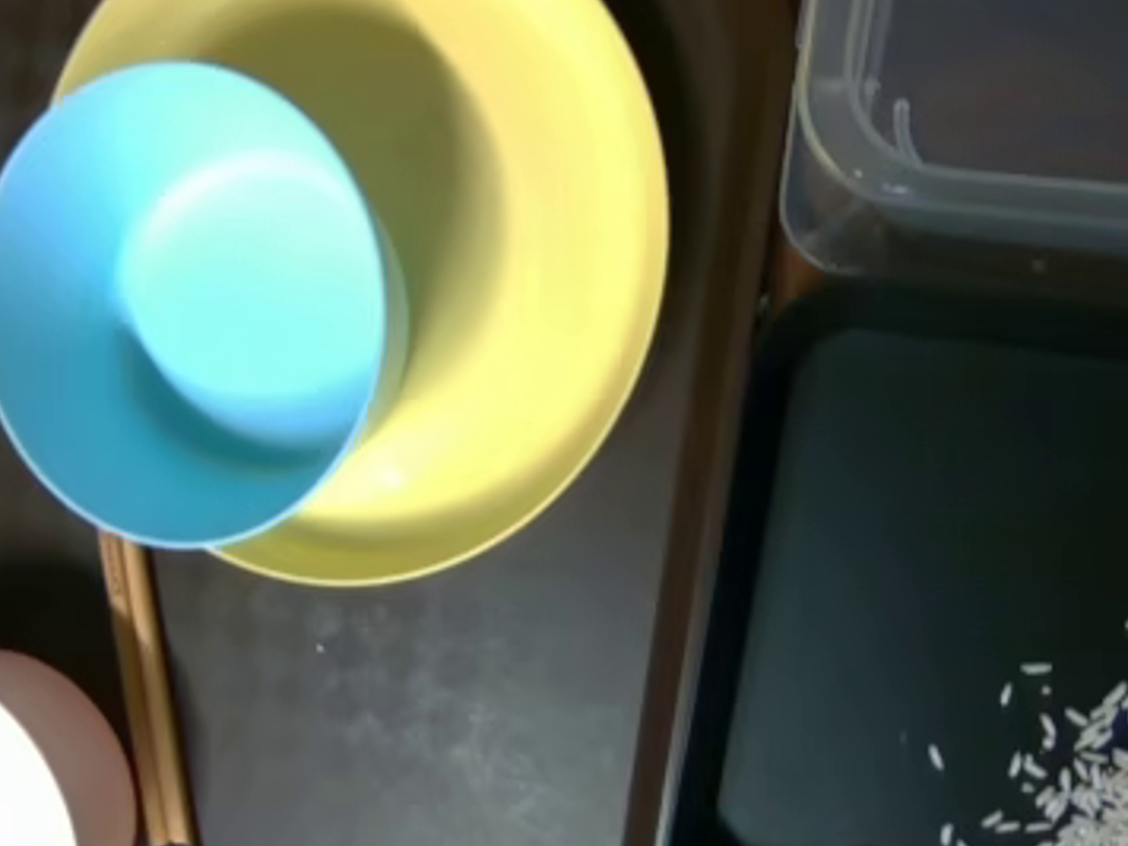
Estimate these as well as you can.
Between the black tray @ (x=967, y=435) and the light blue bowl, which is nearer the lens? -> black tray
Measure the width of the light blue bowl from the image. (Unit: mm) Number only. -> 114
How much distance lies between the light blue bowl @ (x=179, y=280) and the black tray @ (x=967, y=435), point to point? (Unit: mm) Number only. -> 226
